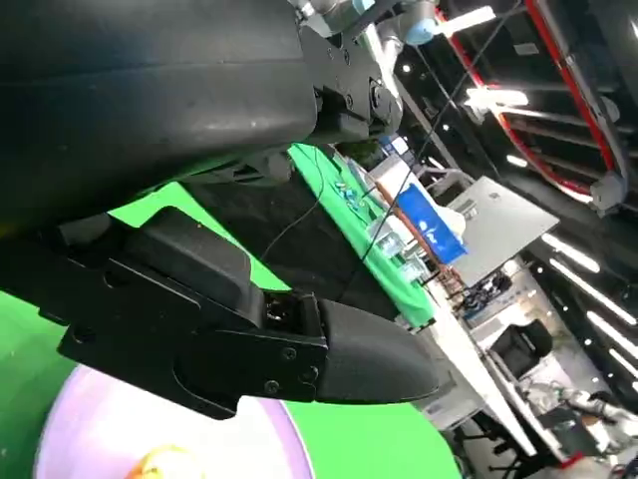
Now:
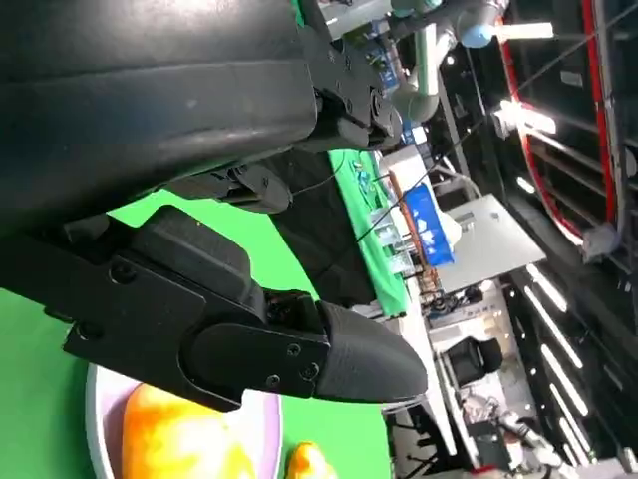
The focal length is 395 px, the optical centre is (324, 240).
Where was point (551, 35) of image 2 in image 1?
[493, 16]
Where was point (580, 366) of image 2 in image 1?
[634, 322]
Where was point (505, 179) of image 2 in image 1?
[495, 160]
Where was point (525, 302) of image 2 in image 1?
[556, 274]
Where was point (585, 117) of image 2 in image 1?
[552, 80]
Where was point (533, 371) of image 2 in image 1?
[588, 342]
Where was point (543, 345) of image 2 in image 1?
[589, 312]
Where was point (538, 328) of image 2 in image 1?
[578, 296]
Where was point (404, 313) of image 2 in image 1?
[433, 320]
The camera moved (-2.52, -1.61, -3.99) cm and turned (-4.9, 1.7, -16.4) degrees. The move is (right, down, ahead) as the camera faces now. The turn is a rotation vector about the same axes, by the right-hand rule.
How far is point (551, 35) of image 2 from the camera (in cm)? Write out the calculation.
In image 1: (493, 16)
Lens distortion: small
Corrected for the turn = (493, 16) rotated by (4.9, -1.7, 16.4) degrees = (550, 32)
Disparity in y = 32 - 35 = -3 px, too small to triangulate
Depth by eye ~ 486.3 cm
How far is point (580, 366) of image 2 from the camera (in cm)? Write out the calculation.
In image 1: (634, 322)
Lens distortion: small
Corrected for the turn = (634, 322) rotated by (4.9, -1.7, 16.4) degrees = (580, 365)
Disparity in y = 365 - 366 = -1 px, too small to triangulate
Depth by eye ~ 509.4 cm
